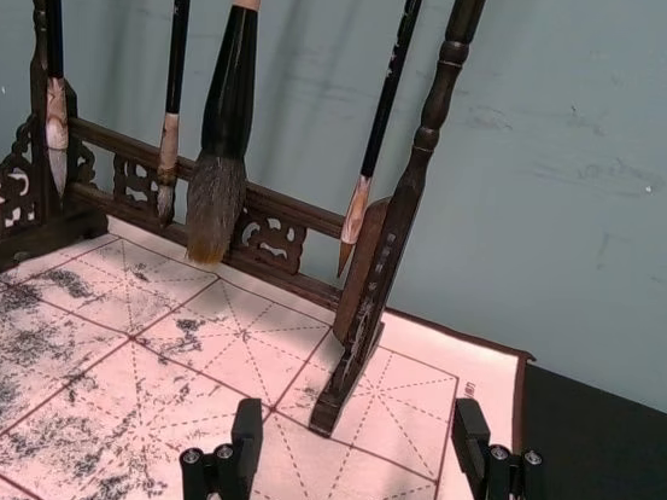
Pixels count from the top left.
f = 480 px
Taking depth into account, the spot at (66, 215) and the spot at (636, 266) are 42.9 cm apart.
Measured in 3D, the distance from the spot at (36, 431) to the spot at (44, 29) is 23.4 cm.
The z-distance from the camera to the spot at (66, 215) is 36.5 cm.
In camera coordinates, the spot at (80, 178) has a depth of 35.0 cm.
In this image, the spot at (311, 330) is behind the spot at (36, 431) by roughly 12.3 cm.
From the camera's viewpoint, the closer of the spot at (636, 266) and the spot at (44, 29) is the spot at (44, 29).
